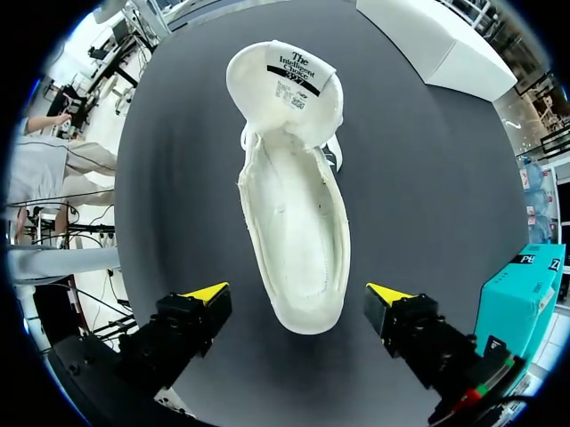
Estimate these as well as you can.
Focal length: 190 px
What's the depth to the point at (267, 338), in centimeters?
22.0 centimeters
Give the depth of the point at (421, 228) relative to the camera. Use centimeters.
21.9 centimeters
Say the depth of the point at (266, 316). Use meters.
0.222 meters
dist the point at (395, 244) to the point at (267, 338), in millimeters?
217 millimeters
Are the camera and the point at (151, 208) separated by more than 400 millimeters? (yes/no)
no
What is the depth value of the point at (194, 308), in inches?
2.5 inches
